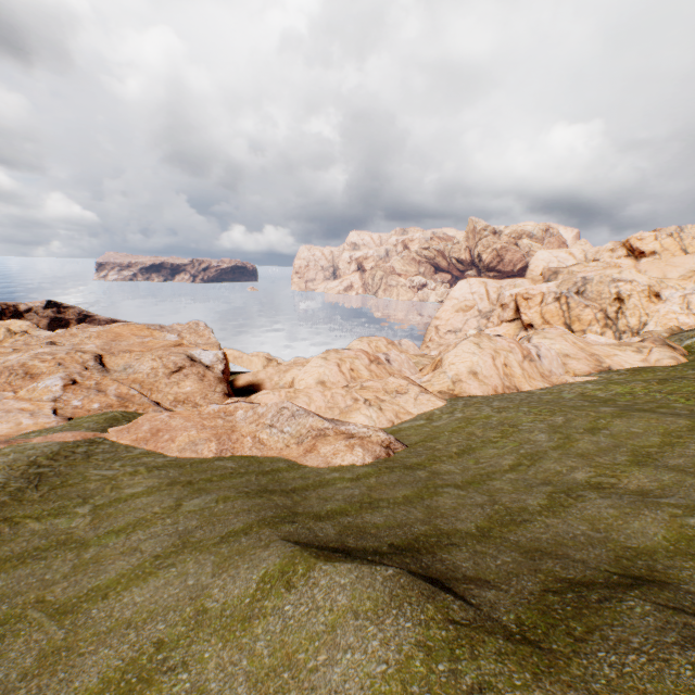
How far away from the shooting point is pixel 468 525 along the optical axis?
9.73m

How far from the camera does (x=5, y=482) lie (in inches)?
571

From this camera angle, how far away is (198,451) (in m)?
18.8

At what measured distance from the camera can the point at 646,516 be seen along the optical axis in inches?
373

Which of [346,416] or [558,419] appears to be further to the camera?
[346,416]

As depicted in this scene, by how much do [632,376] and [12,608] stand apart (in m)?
46.3

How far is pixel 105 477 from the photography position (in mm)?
15711

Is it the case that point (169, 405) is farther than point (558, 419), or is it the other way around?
point (169, 405)

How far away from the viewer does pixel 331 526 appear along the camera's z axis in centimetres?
938

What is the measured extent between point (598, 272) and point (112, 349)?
3208 inches

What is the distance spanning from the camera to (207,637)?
575 centimetres

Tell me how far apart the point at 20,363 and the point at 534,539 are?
1680 inches

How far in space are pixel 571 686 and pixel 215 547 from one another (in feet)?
23.6

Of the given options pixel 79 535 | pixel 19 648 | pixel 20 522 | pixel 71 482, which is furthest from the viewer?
pixel 71 482

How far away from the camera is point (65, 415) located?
1086 inches

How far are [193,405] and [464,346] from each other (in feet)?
92.1

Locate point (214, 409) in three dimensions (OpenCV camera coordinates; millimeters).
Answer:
(-8978, 4214, 23453)

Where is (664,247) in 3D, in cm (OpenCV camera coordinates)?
(6741, -2139, 7400)

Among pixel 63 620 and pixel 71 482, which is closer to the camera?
pixel 63 620

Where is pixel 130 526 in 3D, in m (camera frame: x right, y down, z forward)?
(-6.70, 5.52, 10.74)

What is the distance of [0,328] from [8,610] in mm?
76756

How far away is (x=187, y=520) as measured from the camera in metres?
10.5

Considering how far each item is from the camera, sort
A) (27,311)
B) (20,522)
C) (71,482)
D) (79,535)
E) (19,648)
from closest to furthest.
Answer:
(19,648), (79,535), (20,522), (71,482), (27,311)
